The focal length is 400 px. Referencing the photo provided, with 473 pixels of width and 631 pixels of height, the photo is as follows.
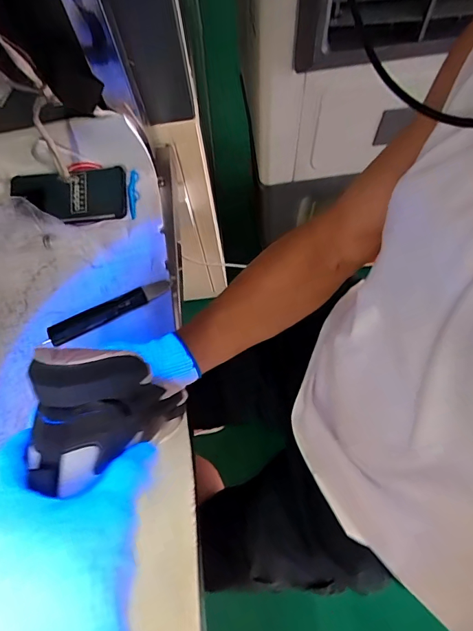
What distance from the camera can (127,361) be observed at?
27.8 cm

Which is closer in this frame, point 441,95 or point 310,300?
point 441,95

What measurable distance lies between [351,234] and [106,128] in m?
0.370

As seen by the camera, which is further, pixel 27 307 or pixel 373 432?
pixel 27 307

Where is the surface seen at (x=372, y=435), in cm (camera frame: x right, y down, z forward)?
(14.3, 12.5, 41.8)

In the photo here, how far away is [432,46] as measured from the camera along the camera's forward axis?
593 mm

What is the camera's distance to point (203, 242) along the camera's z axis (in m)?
0.848

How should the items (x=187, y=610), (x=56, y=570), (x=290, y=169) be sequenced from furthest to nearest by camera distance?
(x=290, y=169)
(x=187, y=610)
(x=56, y=570)

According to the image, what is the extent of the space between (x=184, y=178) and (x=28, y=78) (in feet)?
1.030

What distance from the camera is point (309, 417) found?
0.514 m

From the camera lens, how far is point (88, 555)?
0.213 metres

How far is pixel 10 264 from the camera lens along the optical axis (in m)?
0.557

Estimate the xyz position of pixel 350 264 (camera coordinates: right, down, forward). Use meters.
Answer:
(0.137, -0.061, 0.479)

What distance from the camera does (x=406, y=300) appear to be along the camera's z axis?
0.320 m

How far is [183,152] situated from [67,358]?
500 mm

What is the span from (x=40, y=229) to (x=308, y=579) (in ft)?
1.937

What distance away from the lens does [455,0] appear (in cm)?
53.2

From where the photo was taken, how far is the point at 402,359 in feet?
1.153

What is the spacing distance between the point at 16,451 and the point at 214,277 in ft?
2.968

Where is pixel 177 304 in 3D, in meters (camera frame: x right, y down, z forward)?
(-0.080, -0.014, 0.543)

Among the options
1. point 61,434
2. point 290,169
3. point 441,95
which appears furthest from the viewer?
point 290,169

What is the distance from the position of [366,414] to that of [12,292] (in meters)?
0.477
